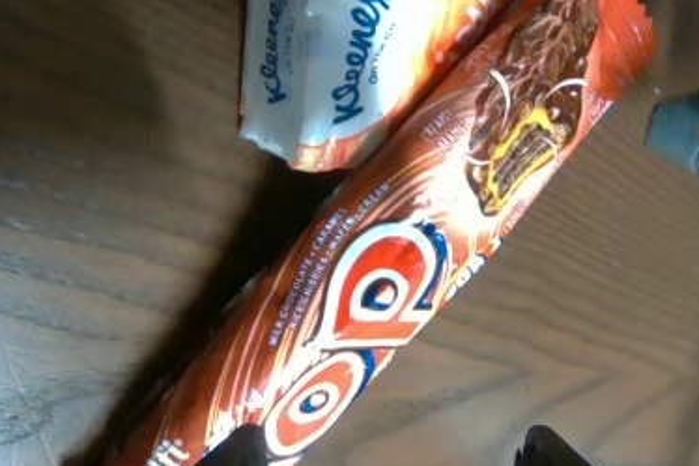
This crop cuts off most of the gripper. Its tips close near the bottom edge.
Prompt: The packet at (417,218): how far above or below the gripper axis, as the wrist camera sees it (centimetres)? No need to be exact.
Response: 2 up

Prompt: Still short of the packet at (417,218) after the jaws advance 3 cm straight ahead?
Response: Yes.

